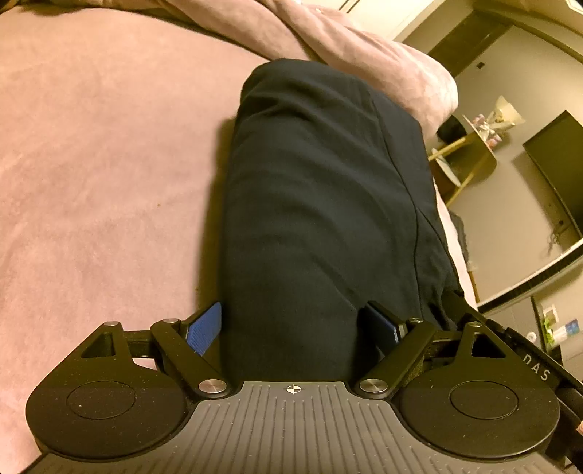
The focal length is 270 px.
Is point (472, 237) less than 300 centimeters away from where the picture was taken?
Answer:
yes
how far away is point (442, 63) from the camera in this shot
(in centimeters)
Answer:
251
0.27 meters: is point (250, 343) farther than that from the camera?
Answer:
no
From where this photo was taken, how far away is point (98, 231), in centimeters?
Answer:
17
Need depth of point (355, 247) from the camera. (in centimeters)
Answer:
16
